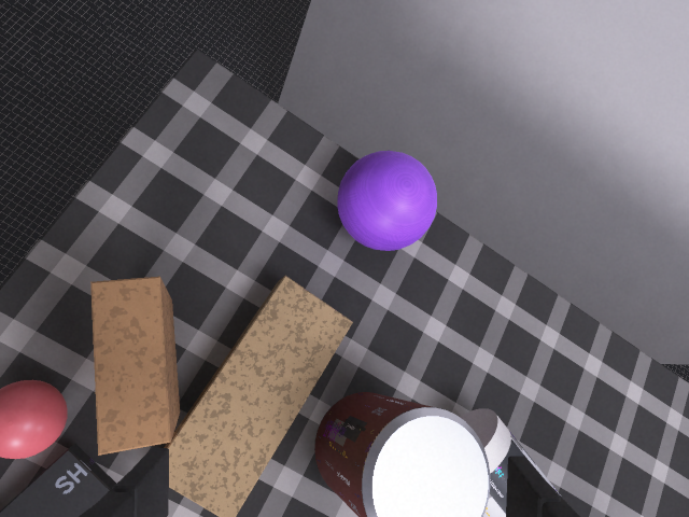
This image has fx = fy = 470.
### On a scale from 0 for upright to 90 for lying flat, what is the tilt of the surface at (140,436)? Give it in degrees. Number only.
90

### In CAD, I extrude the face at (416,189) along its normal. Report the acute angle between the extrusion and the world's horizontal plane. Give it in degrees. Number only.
79

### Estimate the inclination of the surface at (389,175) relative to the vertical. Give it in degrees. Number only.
68

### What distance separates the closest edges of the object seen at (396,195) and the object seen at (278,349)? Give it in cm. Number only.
5.2

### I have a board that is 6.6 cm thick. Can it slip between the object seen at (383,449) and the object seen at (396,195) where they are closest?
yes

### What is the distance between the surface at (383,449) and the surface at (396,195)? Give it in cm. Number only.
15.7

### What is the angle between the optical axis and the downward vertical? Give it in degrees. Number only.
20

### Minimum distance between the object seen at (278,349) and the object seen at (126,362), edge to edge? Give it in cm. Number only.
0.5

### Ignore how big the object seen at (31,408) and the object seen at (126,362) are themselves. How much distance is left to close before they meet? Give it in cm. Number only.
3.3

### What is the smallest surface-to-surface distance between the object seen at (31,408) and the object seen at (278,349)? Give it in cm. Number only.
5.6

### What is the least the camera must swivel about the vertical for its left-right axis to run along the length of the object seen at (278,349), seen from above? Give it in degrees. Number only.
58

